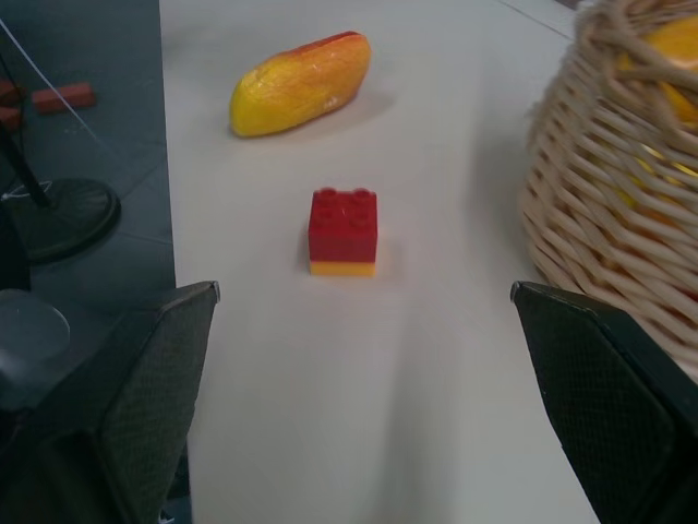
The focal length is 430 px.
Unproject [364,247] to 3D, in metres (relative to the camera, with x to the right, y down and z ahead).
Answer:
(0.010, -0.006, 0.199)

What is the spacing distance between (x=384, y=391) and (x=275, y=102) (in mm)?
191

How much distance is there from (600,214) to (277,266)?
148 mm

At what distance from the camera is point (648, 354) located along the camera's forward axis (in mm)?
65

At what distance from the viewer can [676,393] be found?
58 millimetres

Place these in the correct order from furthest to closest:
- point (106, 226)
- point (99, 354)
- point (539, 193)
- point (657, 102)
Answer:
point (106, 226)
point (539, 193)
point (657, 102)
point (99, 354)

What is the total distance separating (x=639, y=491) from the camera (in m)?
0.061

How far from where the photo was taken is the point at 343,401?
0.173 m

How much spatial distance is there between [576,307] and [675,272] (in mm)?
102

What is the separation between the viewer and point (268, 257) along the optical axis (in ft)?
0.752

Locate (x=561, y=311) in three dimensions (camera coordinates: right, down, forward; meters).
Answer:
(0.042, 0.010, 0.082)

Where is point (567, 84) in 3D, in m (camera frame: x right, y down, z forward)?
(0.095, -0.075, 0.181)

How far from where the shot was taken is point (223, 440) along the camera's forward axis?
162 mm

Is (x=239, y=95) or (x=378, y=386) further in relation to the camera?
(x=239, y=95)

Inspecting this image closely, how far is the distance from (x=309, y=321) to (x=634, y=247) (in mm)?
134

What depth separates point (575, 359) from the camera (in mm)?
76

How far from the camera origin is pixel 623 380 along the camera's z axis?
0.064 metres

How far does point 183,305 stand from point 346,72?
25.5 centimetres

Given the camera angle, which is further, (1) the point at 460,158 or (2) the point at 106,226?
(2) the point at 106,226

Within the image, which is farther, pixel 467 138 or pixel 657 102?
pixel 467 138

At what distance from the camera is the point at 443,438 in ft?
0.529

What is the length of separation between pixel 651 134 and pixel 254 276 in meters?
0.174

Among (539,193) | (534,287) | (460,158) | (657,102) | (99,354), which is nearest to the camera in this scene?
(99,354)
